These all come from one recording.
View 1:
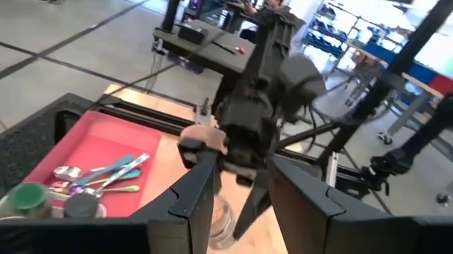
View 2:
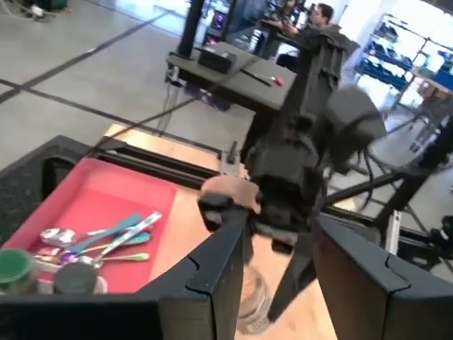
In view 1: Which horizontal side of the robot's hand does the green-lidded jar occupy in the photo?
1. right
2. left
2
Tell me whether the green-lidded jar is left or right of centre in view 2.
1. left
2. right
1
